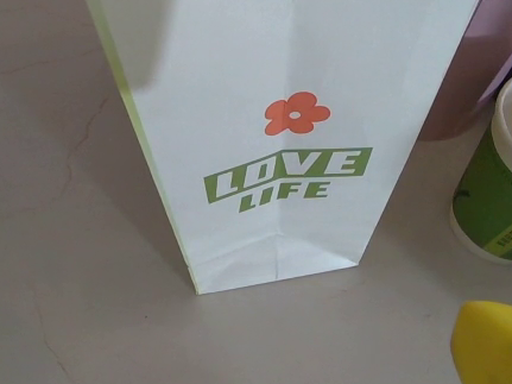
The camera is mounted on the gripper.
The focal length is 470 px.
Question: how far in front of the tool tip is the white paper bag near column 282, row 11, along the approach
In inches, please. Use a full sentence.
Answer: The forward distance from the fingertips along the gripper's axis to the white paper bag near column 282, row 11 is 2.8 in.

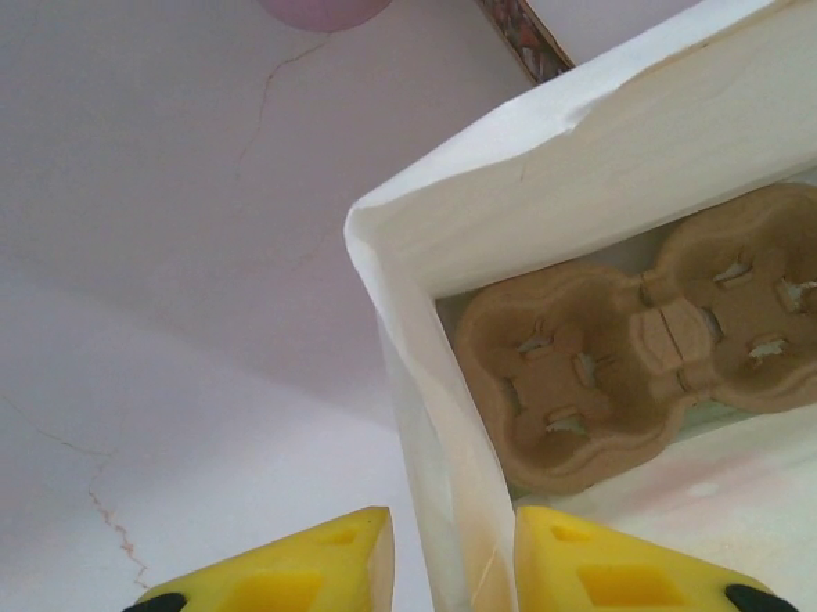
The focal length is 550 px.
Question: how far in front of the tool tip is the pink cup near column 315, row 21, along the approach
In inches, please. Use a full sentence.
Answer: The forward distance from the fingertips along the gripper's axis to the pink cup near column 315, row 21 is 11.6 in.

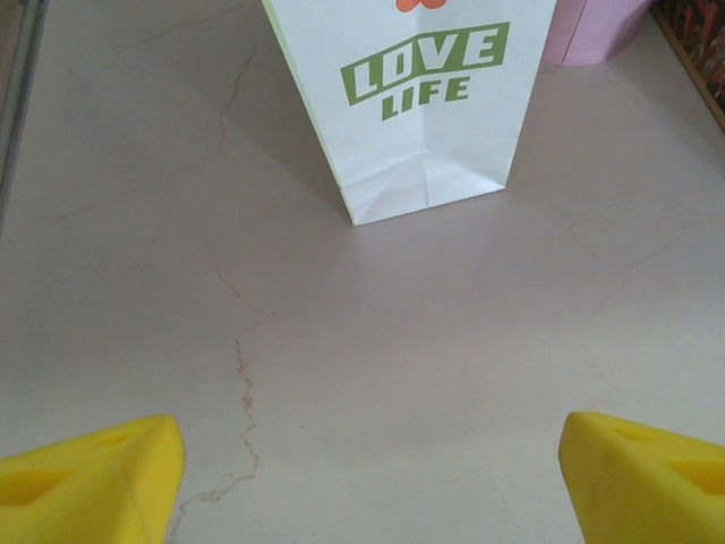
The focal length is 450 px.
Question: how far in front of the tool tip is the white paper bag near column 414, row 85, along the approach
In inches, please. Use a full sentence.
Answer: The forward distance from the fingertips along the gripper's axis to the white paper bag near column 414, row 85 is 6.3 in.

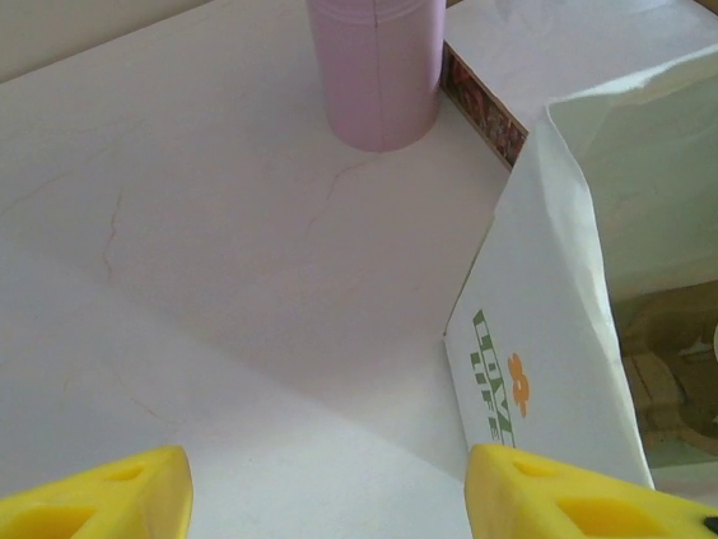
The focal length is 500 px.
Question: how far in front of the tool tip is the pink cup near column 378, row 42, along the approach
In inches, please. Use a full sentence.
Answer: The forward distance from the fingertips along the gripper's axis to the pink cup near column 378, row 42 is 12.4 in.

